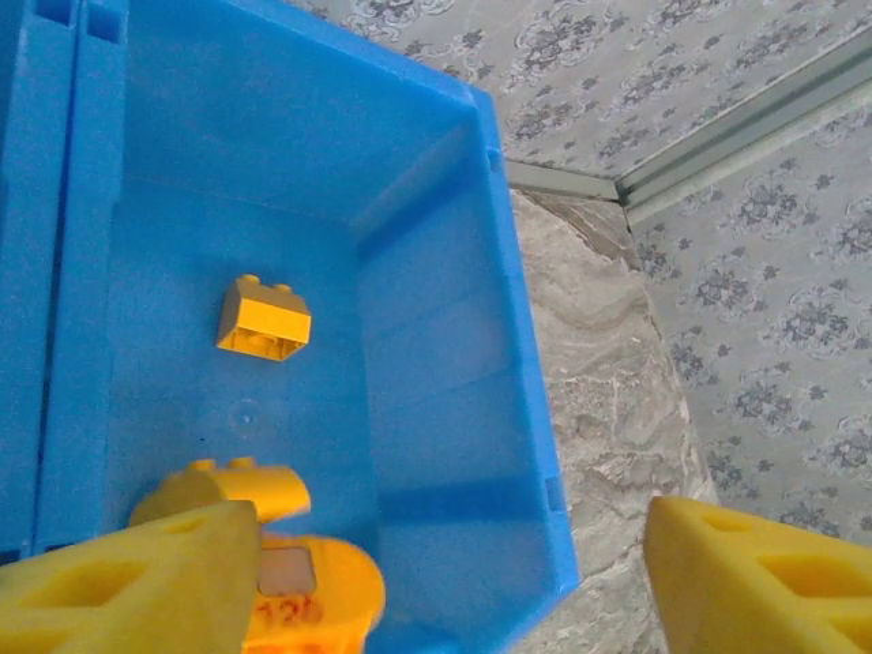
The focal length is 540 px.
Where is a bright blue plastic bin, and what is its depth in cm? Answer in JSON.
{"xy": [250, 139], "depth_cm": 22.7}
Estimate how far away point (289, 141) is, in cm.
23.1
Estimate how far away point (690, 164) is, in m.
0.520
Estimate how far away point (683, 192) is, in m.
0.545
